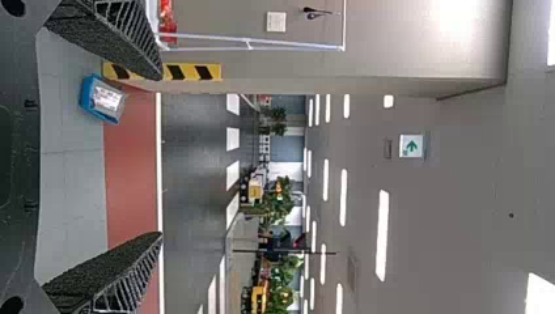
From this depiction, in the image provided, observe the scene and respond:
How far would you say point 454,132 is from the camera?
241.8cm

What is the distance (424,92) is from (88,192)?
2.608m

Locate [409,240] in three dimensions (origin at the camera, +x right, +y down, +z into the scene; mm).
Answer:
(1495, 960, 3209)

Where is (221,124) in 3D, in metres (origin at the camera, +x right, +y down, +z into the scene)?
(-1.191, -0.661, 6.059)

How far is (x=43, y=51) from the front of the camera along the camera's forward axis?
1.426 m

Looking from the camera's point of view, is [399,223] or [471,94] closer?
[471,94]

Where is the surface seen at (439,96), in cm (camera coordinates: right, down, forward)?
(143.0, -53.0, 249.3)

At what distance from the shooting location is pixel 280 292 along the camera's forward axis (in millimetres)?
10475

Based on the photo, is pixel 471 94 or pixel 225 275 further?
pixel 225 275

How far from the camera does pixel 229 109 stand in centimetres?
687.9

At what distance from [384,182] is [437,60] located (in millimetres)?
2449

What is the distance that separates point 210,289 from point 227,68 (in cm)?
449.2

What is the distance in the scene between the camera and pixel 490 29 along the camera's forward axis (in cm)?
183.8

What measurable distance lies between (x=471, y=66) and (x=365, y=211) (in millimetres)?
3351

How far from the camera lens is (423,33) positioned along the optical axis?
6.053 ft

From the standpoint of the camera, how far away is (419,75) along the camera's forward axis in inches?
73.35

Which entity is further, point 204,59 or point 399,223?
point 399,223

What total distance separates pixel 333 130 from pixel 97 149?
6665 millimetres

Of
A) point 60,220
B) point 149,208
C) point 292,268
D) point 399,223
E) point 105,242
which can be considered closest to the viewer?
point 60,220

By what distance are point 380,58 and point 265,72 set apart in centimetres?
76.5

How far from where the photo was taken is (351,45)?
1.855m

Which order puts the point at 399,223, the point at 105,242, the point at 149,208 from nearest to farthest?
the point at 105,242
the point at 149,208
the point at 399,223

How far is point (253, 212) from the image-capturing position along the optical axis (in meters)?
8.793
